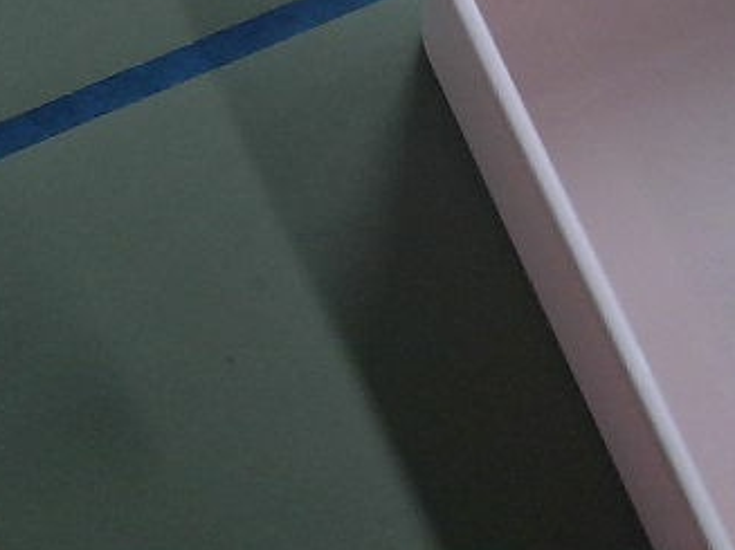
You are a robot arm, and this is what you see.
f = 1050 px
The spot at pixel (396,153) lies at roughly 31.6 cm from the camera.
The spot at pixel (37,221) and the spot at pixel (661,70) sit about 19.5 cm from each other.
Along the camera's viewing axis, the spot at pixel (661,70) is 31.9 cm out.
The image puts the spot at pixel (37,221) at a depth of 31.1 cm.
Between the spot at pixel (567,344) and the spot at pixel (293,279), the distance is 8.3 cm.
